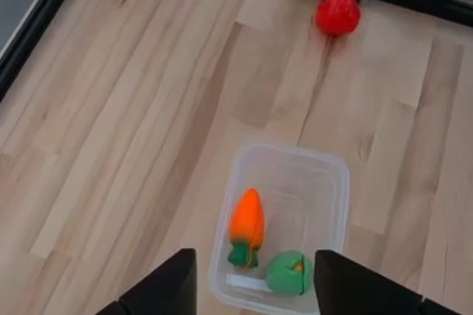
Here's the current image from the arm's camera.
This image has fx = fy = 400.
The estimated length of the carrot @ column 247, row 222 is 3 in.
